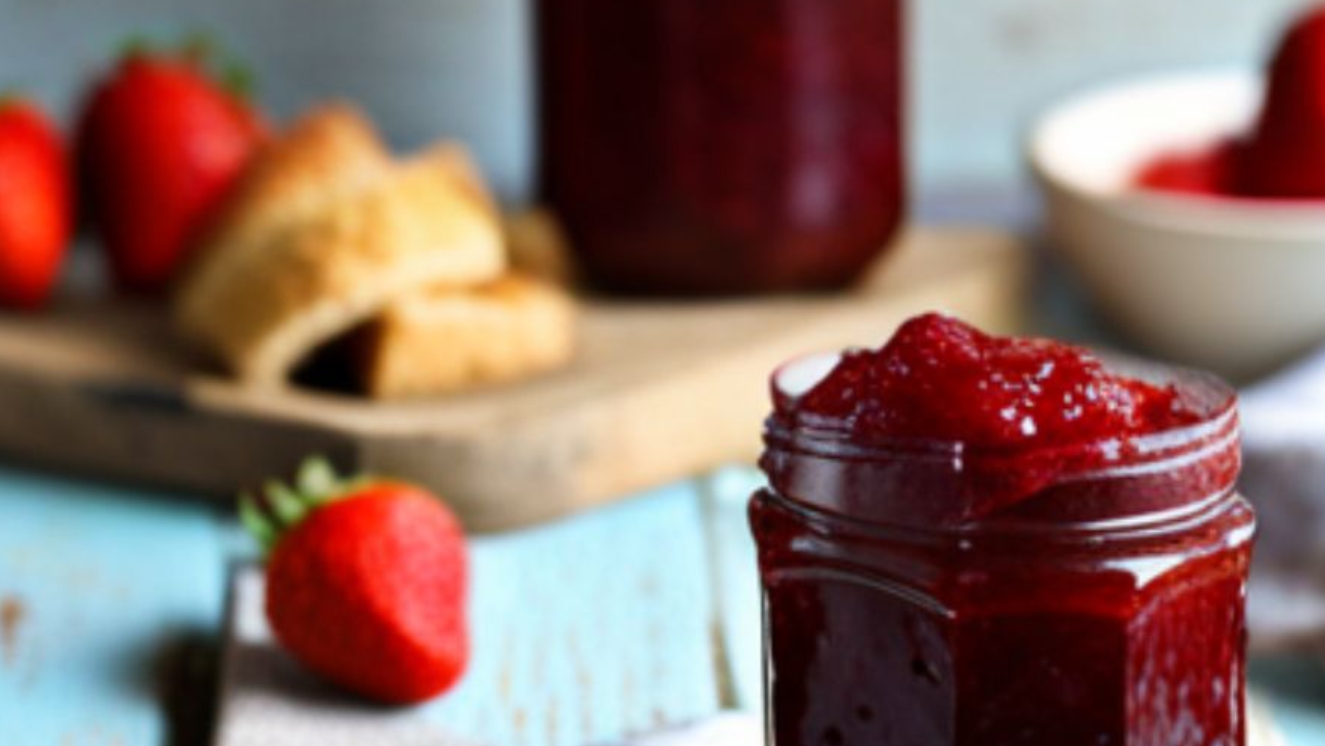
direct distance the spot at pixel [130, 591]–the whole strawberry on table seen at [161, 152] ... 14.8 cm
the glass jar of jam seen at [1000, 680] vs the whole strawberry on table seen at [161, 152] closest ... The glass jar of jam
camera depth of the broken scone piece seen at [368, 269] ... 72.4 cm
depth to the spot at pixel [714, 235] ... 78.4 cm
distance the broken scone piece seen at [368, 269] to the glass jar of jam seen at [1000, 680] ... 24.1 cm
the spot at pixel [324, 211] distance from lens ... 73.7 cm
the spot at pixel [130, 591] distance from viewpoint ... 69.0 cm
